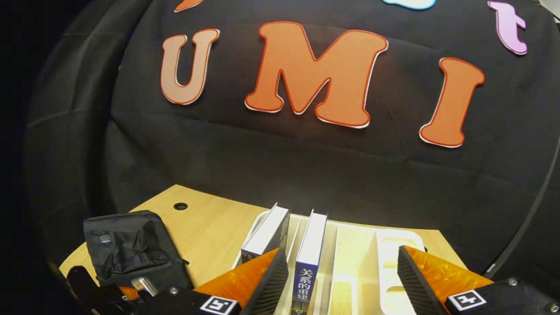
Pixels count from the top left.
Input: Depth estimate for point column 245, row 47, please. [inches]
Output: About 22.0 inches
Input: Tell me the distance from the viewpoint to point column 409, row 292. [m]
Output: About 0.087 meters
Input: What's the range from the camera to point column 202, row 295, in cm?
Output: About 7.8 centimeters
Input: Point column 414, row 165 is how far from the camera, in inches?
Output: About 21.0 inches
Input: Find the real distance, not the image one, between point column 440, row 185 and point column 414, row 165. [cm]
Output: About 13.3 centimeters
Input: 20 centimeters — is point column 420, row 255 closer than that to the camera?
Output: Yes
